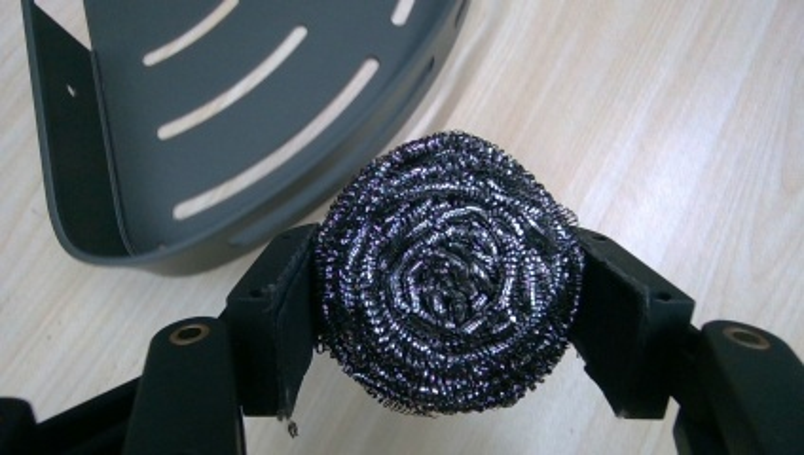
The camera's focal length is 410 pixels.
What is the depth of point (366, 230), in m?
0.084
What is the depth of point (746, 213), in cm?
18.2
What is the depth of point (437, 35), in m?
0.170
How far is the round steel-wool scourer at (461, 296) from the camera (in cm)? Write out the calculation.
Actual size ≈ 5.6 cm
Endpoints: (347, 186), (543, 374)
Apparent size = sqrt((543 - 347)^2 + (374 - 186)^2) = 272 px
Depth = focal length * actual size / apparent size = 410 * 5.6 / 272 = 8.4 cm
